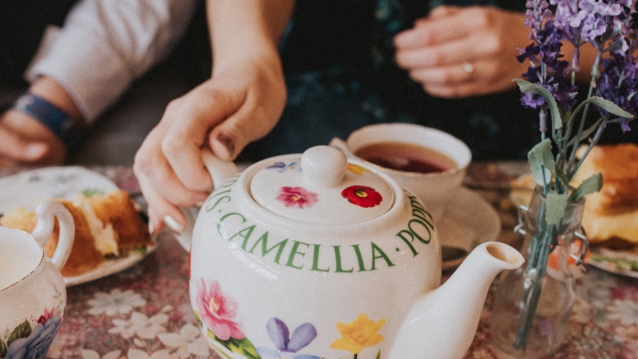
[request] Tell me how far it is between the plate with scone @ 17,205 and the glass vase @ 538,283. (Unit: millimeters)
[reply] 418 mm
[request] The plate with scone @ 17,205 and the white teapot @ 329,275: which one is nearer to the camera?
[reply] the white teapot
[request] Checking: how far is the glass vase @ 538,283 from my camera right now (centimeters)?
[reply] 47.8 cm
